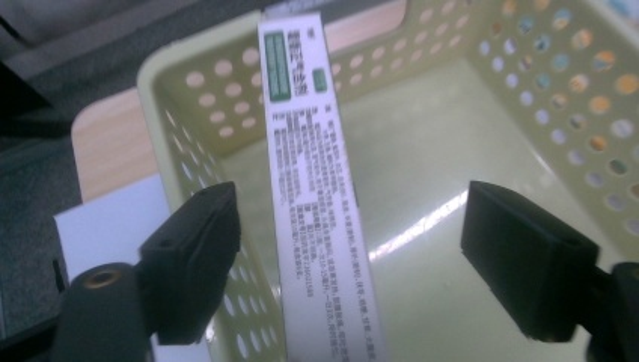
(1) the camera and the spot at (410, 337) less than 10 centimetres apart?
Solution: no
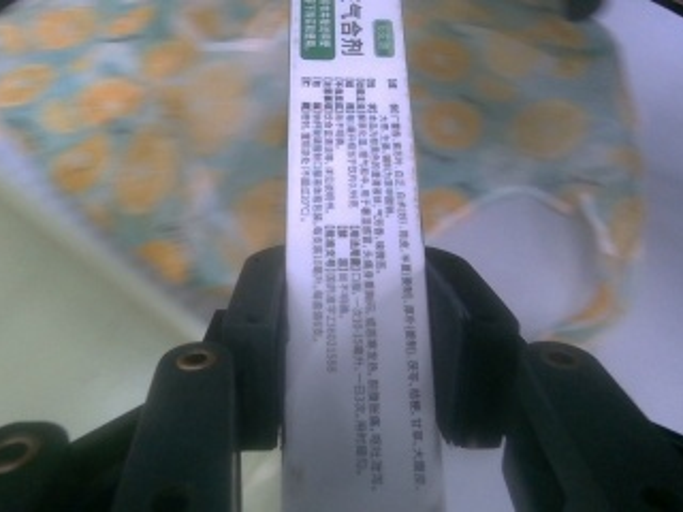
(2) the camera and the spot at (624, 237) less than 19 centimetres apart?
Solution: no
